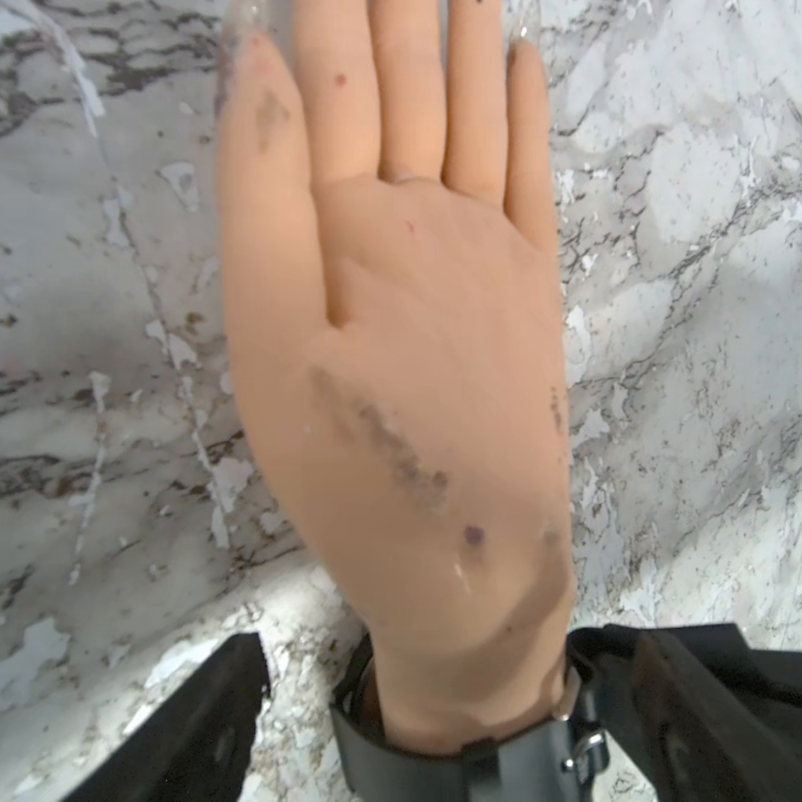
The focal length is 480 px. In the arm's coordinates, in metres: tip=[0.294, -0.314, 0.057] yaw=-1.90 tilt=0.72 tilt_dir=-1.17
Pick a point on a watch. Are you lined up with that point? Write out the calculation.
Watch: pixel (421, 765)
Going straight down, the gripper lands at: (445, 653)
Offset right in the picture ≈ -0.002 m
Offset up in the picture ≈ -0.024 m
Picture right, in the arm's axes = (cos(yaw), sin(yaw)) = (cos(-1.90), sin(-1.90)) = (-0.323, -0.946)
Picture up, in the arm's axes = (-sin(yaw), cos(yaw)) = (0.946, -0.323)
Move = offset right × picture right + offset up × picture up = -0.002 × (-0.323, -0.946) + (-0.024) × (0.946, -0.323) = (-0.022, 0.010) m
Goal = tip + move = (0.294, -0.314) + (-0.022, 0.010) = (0.272, -0.304) m
Length of the move = √((-0.022)² + 0.010²) = 0.024 m
Lined up (within 0.02 m)? 0.024 ≥ 0.02, so no
